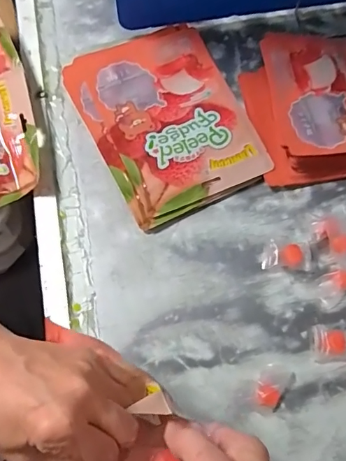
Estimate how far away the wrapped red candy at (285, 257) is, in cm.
47.2
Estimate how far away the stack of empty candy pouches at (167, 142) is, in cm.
51.5
